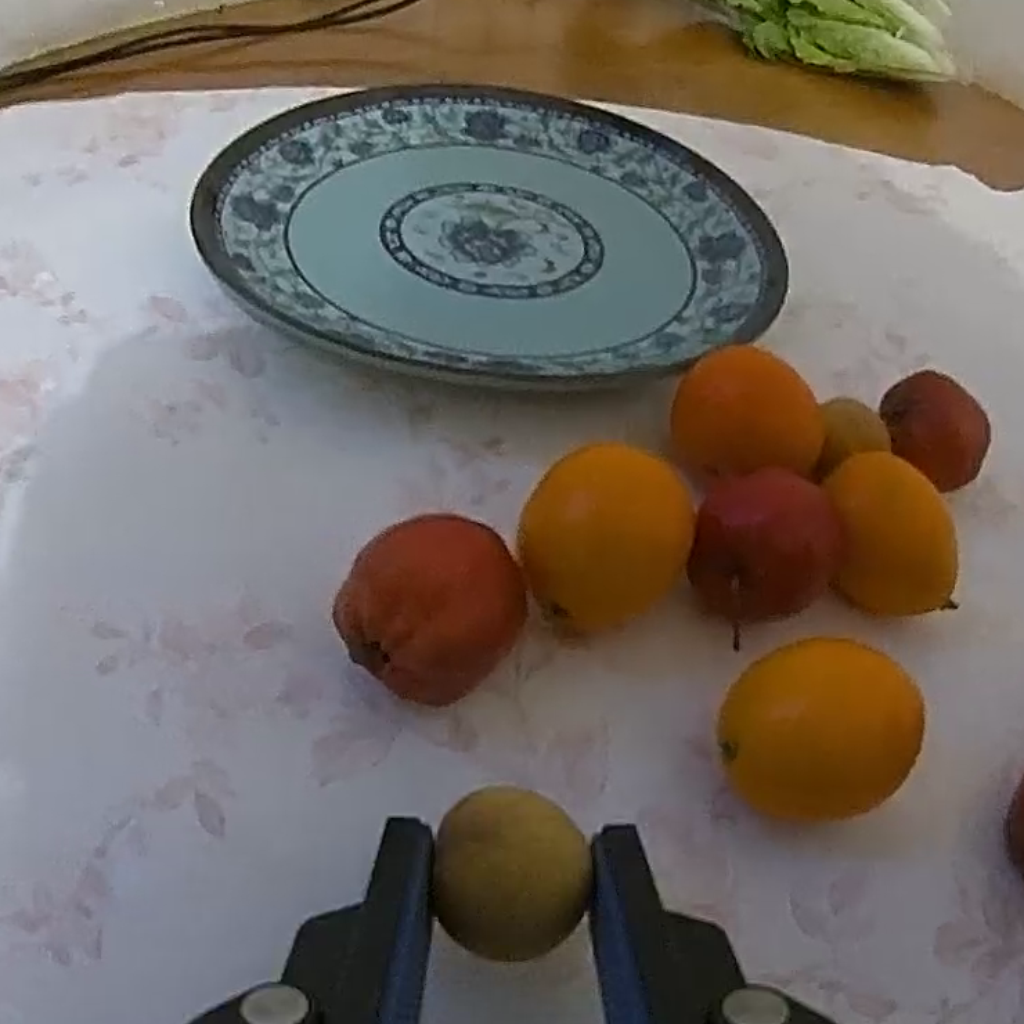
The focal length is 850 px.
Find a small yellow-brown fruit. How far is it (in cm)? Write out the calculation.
Position in the image: (514, 902)
Edges: (512, 786), (512, 963)
Apparent size = 963 - 786 = 177 px
Physical size: about 2.5 cm
Distance = focal length * physical size / apparent size = 850 * 2.5 / 177 = 12.0 cm
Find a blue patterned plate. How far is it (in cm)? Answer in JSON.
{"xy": [490, 245], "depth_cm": 23.5}
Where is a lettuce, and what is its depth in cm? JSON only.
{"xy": [829, 17], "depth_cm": 42.3}
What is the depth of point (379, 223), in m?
0.23
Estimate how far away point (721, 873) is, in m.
0.14
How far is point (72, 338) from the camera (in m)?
0.20
